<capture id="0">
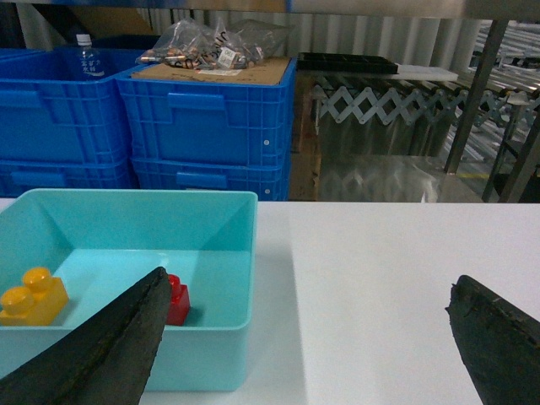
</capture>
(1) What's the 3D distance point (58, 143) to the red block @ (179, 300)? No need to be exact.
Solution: 0.47m
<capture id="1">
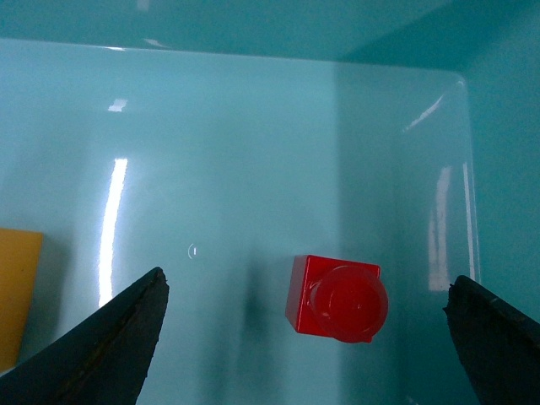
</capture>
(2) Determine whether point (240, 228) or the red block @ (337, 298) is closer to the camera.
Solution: The red block @ (337, 298)
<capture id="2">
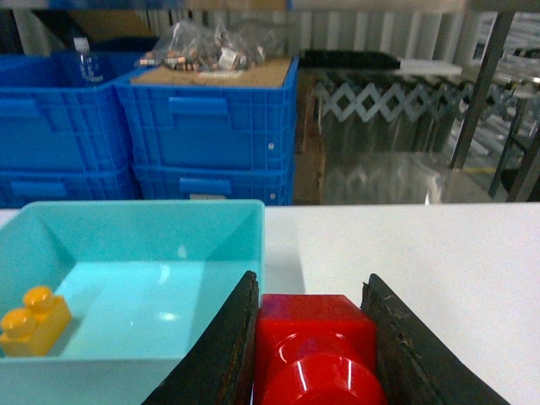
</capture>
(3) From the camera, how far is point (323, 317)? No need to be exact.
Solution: 0.09m
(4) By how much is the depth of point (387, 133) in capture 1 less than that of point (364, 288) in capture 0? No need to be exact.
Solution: 0.28m
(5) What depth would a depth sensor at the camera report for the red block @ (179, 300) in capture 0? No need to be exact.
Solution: 0.38m
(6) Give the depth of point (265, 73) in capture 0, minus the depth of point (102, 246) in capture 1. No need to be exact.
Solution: 0.60m
